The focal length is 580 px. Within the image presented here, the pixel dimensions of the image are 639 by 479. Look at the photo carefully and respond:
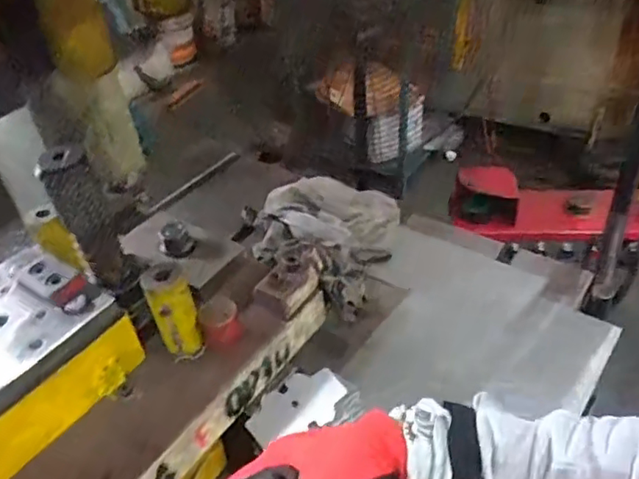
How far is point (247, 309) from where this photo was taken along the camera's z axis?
2.082ft

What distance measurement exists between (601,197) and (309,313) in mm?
939

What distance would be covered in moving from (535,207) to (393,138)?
2.998 feet

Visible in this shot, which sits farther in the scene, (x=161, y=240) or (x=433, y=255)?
(x=433, y=255)

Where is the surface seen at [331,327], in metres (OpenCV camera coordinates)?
(0.015, 0.115, 0.763)

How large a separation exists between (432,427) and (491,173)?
0.937m

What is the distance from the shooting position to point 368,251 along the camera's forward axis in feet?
2.844

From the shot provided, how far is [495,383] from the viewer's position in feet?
2.341

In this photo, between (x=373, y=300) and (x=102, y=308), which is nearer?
(x=102, y=308)

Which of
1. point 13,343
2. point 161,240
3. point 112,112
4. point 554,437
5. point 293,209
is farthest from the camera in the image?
point 112,112

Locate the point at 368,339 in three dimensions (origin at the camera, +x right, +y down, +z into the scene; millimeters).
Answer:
(62, 127, 742)

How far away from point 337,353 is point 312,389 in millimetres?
102

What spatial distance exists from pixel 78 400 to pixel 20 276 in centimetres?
13.8

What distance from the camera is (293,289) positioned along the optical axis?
62.4 cm

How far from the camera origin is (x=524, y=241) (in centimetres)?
130.9

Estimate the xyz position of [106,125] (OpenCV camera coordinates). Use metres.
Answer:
(-0.394, -0.211, 1.073)

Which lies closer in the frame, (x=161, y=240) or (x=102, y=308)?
(x=102, y=308)

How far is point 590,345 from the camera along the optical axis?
2.412 ft

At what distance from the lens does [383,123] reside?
1.970m

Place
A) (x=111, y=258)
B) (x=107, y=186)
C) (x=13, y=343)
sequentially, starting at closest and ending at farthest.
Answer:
(x=13, y=343) → (x=111, y=258) → (x=107, y=186)

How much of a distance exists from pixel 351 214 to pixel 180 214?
0.466m

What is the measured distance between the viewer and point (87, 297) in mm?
552

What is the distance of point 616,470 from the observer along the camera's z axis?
0.360 m
